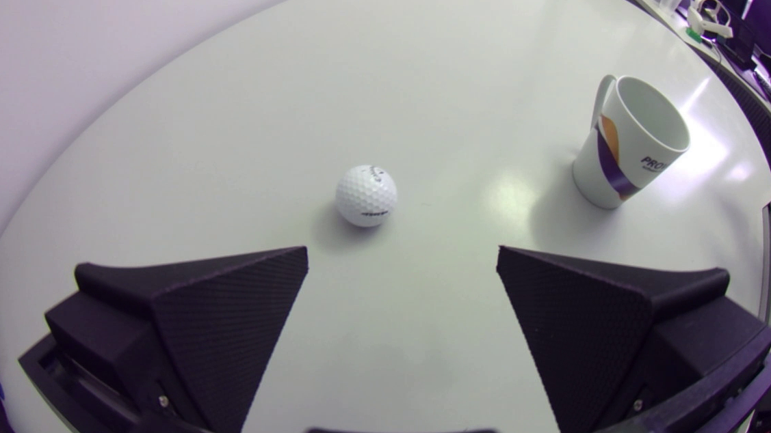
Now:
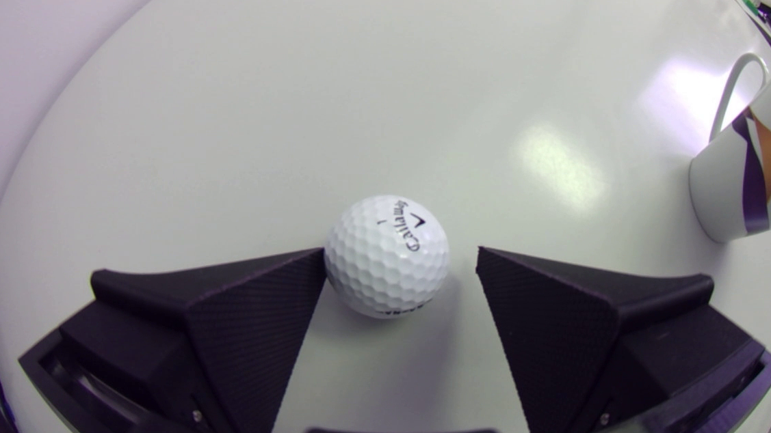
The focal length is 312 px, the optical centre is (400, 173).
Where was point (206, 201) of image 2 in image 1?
[257, 182]
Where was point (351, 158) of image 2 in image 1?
[346, 159]
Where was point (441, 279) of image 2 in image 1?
[392, 201]
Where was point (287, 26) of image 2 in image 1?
[304, 85]
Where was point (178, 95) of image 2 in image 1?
[230, 122]
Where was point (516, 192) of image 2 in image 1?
[439, 175]
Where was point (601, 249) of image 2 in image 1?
[495, 206]
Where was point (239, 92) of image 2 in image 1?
[276, 123]
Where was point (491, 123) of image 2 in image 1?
[425, 140]
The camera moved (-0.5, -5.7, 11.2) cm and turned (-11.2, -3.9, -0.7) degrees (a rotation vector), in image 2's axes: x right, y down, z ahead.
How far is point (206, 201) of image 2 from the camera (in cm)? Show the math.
In image 1: (257, 182)
Lens distortion: too large to triangulate
Depth by eye ≈ 13.7 cm
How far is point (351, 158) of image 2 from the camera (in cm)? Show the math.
In image 1: (346, 159)
Lens distortion: small
With the camera's turn undone = (346, 159) rotated by (11.2, 3.9, 0.7) degrees = (367, 96)
Disparity in y = 96 − 158 = -62 px
Pixels from centre = 96 − 173 = -77 px
Depth = (focal length × move down − pixels from centre × move ahead) / disparity = (312 × (-5.7) − (-77) × 11.2) / (-62) = (-1778.4 − (-862.4)) / (-62) = -916 / (-62) = 14.8 cm
